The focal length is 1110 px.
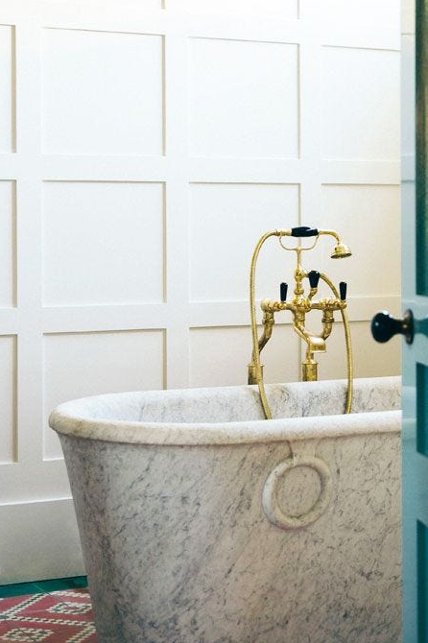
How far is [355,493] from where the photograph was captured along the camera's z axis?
9.98 ft

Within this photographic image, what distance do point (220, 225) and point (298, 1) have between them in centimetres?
89

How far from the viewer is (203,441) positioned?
285cm

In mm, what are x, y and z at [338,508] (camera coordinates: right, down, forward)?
(336, 502, 3027)

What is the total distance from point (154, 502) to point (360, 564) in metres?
0.62

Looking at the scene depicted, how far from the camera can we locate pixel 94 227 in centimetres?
387

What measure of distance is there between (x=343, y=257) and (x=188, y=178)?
0.63 m

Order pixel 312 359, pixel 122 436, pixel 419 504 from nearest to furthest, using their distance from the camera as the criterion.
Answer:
pixel 419 504 → pixel 122 436 → pixel 312 359

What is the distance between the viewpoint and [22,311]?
3.79 m

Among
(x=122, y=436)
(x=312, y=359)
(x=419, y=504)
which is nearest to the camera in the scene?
(x=419, y=504)

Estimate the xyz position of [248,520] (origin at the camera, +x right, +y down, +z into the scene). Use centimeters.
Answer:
(9, 52, 292)

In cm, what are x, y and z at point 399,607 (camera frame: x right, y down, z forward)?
(52, 80, 314)

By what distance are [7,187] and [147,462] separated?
4.31ft

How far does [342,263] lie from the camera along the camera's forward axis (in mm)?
4223

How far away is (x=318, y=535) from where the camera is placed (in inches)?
119

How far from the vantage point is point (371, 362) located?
169 inches

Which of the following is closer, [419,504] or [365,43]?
[419,504]

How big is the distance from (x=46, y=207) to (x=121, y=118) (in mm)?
411

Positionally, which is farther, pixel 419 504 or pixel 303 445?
pixel 303 445

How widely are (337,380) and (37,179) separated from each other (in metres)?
1.22

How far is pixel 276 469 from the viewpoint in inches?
115

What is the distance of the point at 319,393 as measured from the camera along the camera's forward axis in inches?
145
